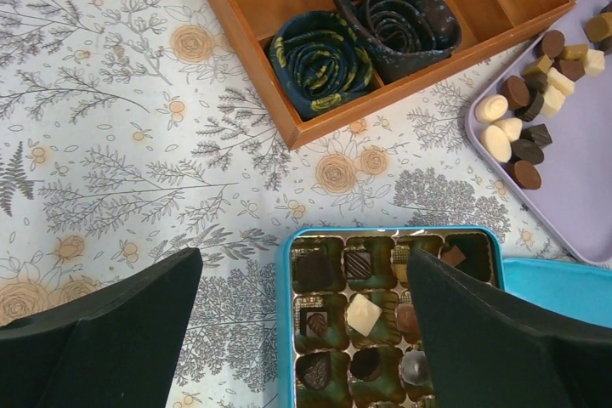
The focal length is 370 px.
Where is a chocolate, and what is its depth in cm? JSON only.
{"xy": [513, 89], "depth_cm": 38.3}
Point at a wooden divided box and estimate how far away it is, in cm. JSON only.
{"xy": [499, 23], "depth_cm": 37.4}
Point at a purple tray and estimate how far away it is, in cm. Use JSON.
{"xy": [603, 167], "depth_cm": 41.2}
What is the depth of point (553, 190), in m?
0.391
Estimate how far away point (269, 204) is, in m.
0.328
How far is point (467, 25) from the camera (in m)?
0.404
